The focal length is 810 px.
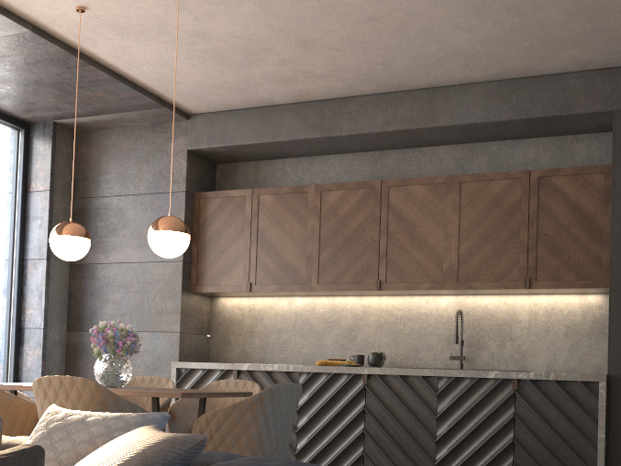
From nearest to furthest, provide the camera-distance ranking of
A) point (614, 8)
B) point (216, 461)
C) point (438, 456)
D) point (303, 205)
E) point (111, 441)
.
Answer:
point (111, 441), point (216, 461), point (614, 8), point (438, 456), point (303, 205)

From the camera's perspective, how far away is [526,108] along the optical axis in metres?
5.93

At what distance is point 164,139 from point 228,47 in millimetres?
1704

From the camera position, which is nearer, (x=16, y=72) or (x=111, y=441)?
(x=111, y=441)

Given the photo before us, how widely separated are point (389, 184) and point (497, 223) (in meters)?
0.91

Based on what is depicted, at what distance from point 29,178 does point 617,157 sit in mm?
4831

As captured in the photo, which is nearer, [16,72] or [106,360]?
[106,360]

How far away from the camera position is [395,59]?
5.76 metres

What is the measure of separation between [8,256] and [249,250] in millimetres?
2107

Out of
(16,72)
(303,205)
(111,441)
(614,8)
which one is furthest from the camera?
(303,205)

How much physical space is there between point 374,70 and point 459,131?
32.8 inches

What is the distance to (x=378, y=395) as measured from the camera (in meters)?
5.90

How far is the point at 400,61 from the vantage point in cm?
579

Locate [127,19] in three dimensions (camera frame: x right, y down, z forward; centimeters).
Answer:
(-114, -131, 530)

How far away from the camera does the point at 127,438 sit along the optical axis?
7.81 ft

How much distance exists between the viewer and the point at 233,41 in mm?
5571

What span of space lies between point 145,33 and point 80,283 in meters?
2.67

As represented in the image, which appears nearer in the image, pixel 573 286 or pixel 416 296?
pixel 573 286

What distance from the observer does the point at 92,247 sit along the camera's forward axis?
7279 mm

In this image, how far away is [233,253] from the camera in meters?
6.85

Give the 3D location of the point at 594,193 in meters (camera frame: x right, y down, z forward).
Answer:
(2.00, -0.27, 5.78)

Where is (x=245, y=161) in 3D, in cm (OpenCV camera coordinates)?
(-58, -62, 736)

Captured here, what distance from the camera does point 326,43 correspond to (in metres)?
5.55
